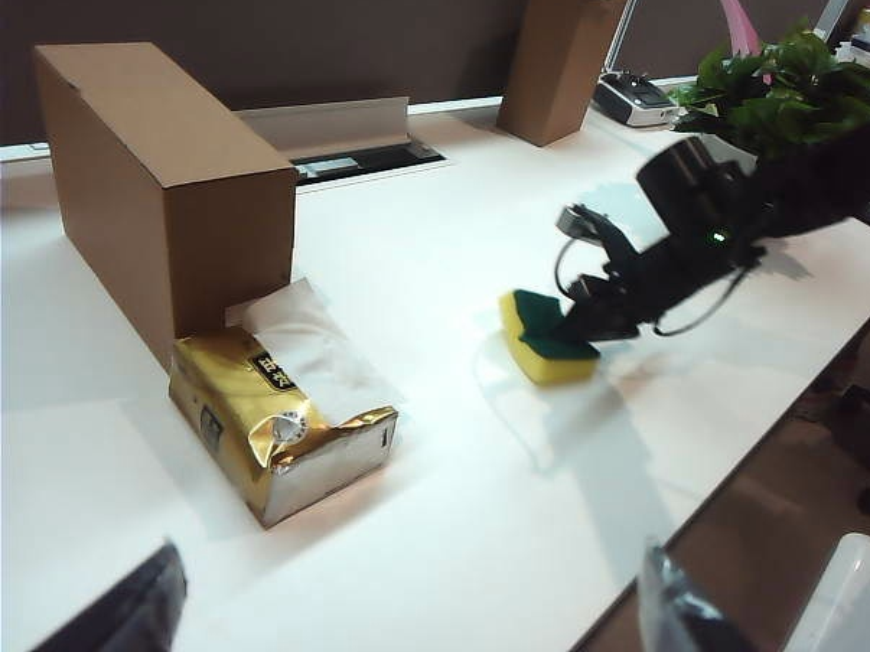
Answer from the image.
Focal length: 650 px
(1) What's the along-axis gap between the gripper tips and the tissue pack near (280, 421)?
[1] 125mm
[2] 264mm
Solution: 2
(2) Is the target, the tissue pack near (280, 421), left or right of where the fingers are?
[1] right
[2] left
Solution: 2
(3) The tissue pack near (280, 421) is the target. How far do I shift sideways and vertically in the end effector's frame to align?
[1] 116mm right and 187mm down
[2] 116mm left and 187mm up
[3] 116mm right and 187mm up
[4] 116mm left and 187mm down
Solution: 4
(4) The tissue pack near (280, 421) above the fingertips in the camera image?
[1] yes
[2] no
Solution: 1
